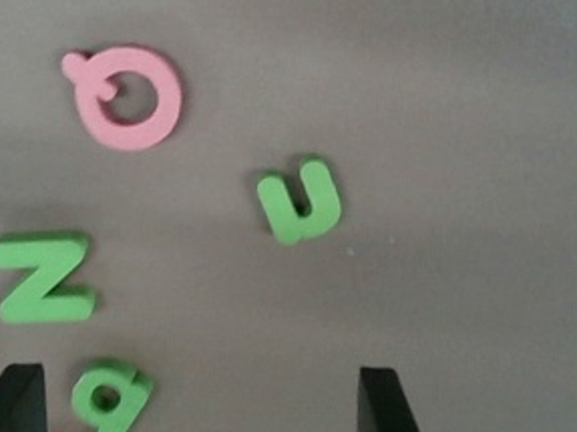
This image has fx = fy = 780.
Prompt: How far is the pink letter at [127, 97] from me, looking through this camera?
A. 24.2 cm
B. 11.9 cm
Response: A. 24.2 cm

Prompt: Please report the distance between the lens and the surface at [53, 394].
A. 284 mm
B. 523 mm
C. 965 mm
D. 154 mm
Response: A. 284 mm

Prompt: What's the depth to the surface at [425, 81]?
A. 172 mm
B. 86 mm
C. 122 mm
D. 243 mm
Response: D. 243 mm

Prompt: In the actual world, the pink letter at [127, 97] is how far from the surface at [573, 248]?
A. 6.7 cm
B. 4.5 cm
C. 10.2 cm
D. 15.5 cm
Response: D. 15.5 cm

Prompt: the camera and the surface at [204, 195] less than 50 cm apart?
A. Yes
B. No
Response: A. Yes

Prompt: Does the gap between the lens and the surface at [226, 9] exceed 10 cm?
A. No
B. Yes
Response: B. Yes

